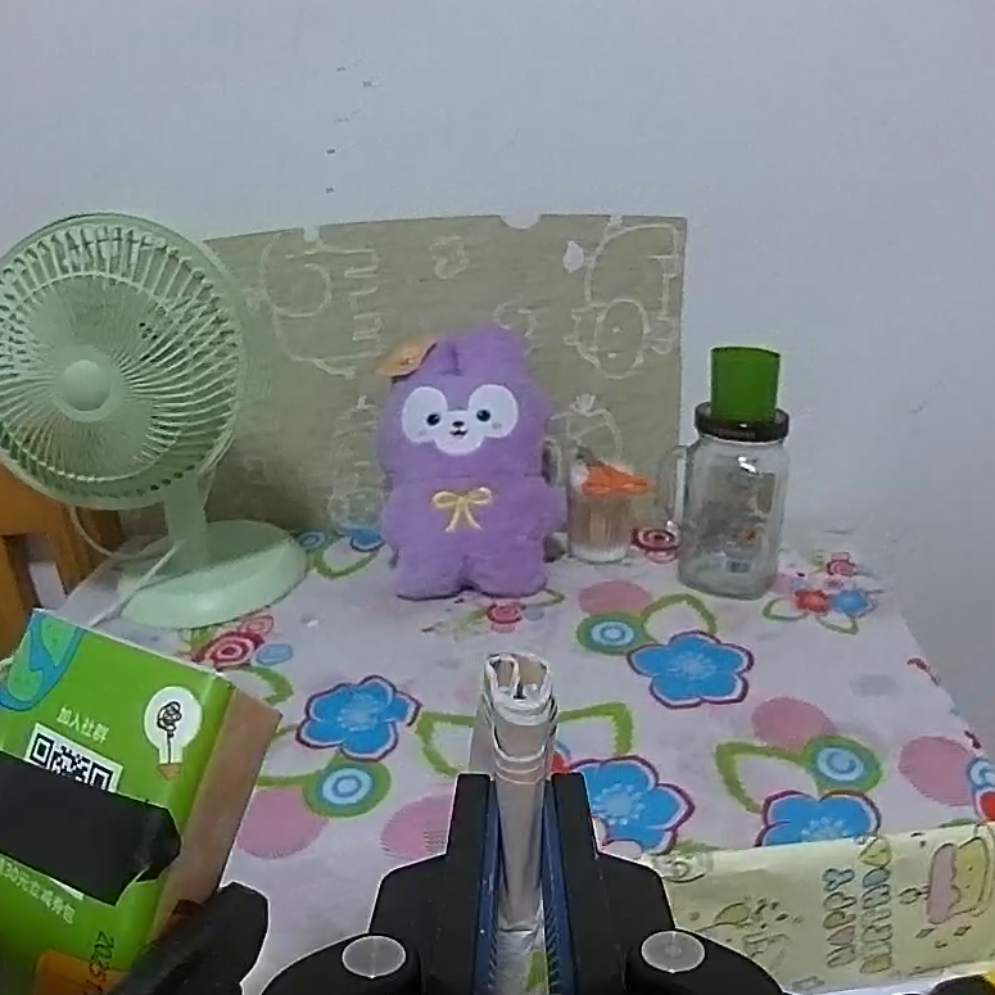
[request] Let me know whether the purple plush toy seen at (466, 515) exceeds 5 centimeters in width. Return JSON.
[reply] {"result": true}
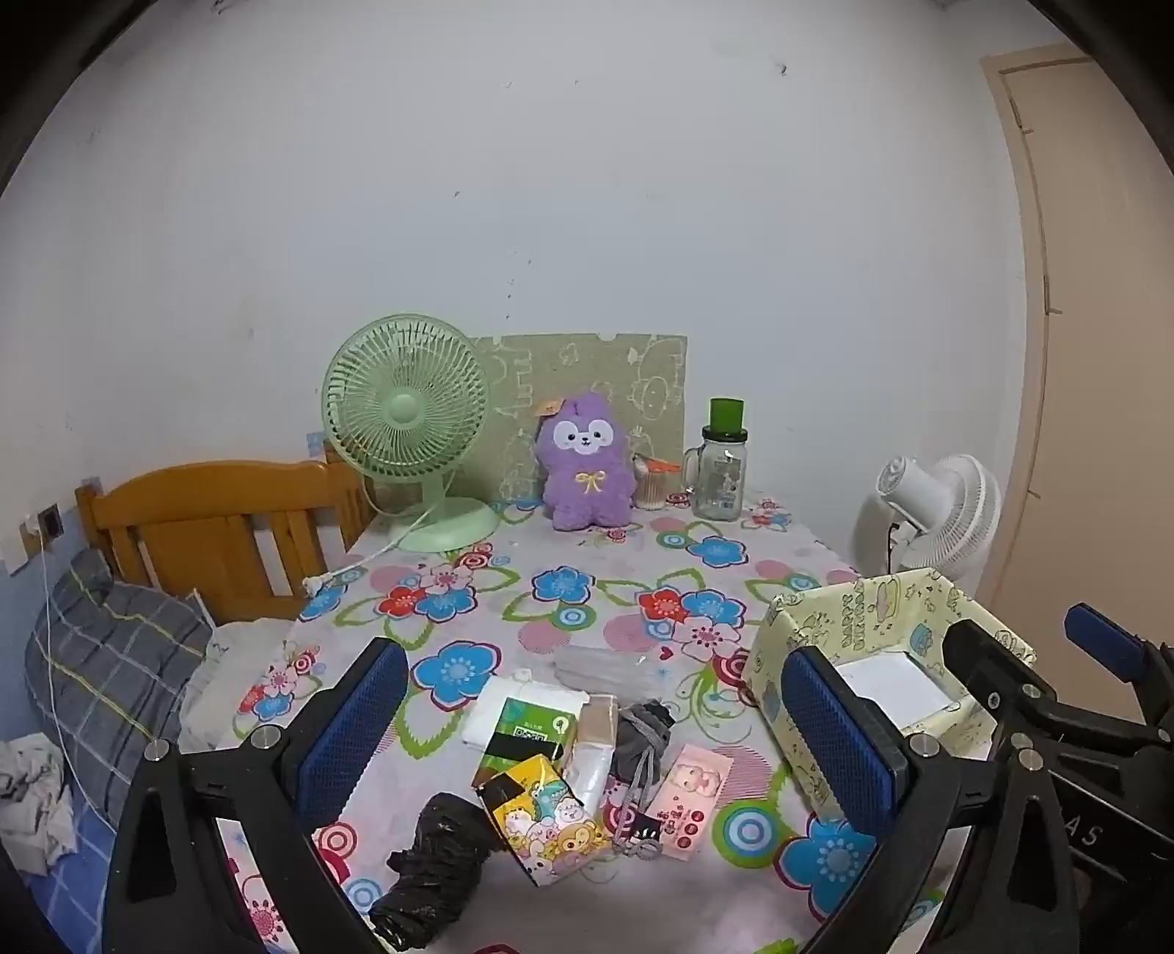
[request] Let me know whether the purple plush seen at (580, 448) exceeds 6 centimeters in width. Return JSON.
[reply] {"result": true}
